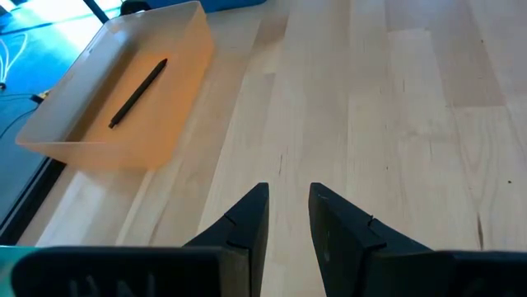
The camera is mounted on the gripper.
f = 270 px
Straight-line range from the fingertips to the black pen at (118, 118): 36.8 centimeters.
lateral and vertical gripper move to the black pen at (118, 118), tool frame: Left 22.9 centimeters, down 3.2 centimeters.
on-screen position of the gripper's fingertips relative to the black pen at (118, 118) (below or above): Below.
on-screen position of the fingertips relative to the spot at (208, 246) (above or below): Above.
